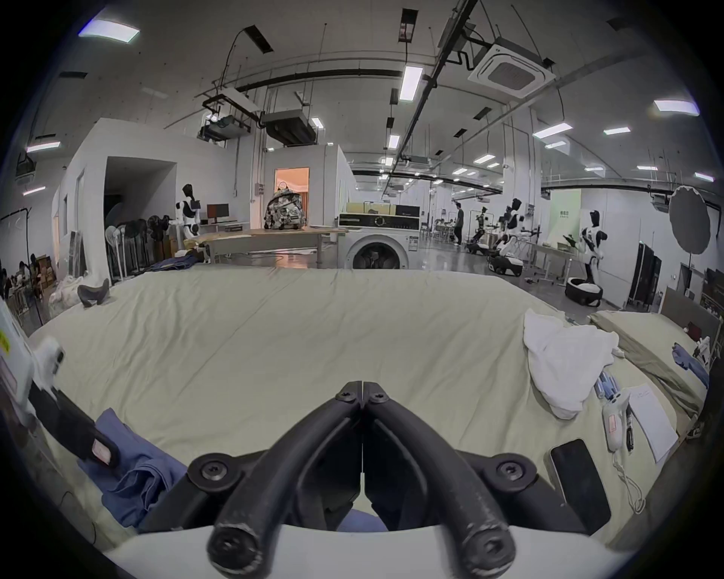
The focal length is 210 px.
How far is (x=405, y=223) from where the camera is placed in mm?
1452

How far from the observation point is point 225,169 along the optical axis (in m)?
4.79

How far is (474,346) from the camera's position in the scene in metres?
0.41

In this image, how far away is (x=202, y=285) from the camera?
686 mm

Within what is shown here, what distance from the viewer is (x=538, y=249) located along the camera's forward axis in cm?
357.4

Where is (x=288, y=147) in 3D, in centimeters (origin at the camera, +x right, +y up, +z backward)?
(-229.0, 443.4, -547.0)

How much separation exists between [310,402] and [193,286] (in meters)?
0.72

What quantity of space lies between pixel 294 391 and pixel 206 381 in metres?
0.16

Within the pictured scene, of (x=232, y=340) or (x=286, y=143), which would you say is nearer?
(x=232, y=340)

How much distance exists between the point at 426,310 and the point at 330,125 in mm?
8232

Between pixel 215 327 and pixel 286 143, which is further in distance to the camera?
pixel 286 143

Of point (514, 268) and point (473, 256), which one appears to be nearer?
point (514, 268)

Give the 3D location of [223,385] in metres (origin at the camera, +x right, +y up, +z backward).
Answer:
(-0.227, -0.158, -0.283)

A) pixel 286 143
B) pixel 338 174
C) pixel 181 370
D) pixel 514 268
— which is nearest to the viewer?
pixel 181 370

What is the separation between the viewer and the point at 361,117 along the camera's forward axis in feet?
19.98

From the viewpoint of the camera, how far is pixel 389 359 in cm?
38.5

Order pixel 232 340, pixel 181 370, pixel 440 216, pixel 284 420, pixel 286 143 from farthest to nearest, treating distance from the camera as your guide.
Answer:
pixel 440 216
pixel 286 143
pixel 232 340
pixel 181 370
pixel 284 420

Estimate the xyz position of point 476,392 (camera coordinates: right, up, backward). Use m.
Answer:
(0.186, -0.168, -0.291)

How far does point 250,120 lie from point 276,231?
5995 mm

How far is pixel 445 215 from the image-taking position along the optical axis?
23.246ft

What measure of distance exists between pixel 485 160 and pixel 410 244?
745.5 cm

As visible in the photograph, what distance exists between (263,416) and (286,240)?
1.14 metres

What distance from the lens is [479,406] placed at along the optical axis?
10.39 inches
